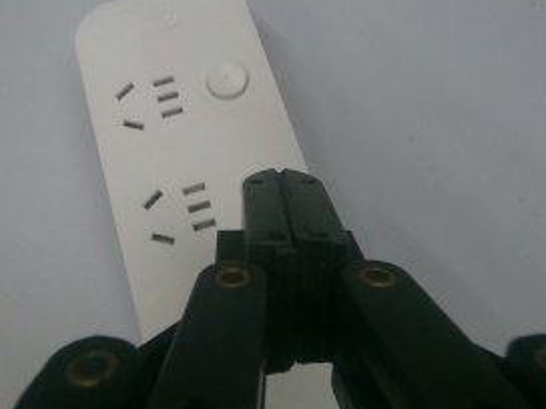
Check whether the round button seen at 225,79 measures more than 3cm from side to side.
no
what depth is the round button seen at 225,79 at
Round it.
Roughly 0.15m from the viewpoint.
